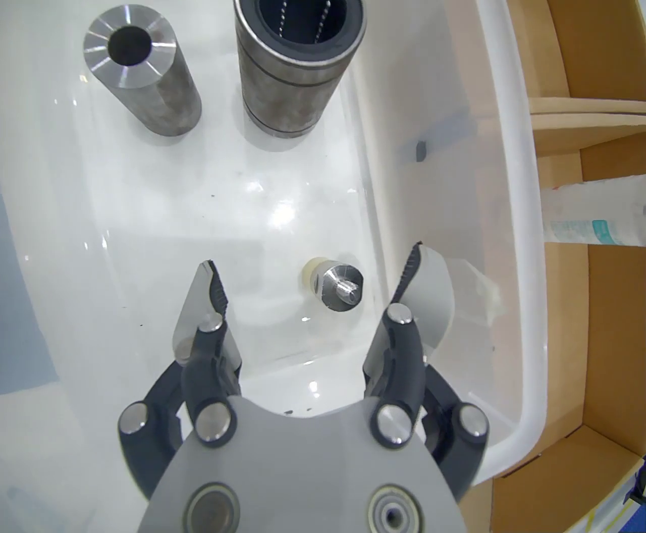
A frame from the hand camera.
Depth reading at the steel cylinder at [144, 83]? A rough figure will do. About 9 cm.
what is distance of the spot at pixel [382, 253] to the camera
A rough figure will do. About 17 cm.
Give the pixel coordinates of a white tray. [509, 202]
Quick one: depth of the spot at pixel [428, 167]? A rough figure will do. About 11 cm.
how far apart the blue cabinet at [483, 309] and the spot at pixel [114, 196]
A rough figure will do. Blue cabinet not visible.
